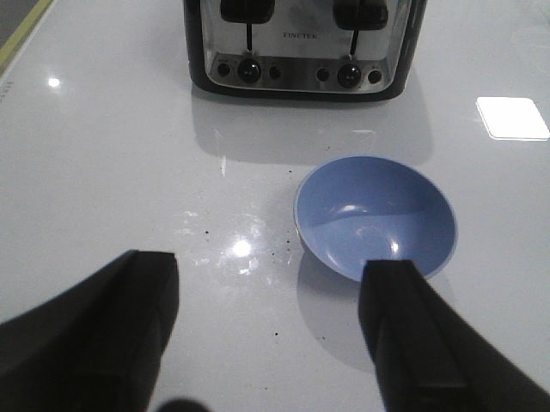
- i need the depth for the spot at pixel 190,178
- 44.6 cm
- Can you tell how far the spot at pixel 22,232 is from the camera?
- 39.7 cm
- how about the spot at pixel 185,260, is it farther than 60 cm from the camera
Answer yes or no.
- no
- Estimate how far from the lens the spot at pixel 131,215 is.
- 41.3 cm
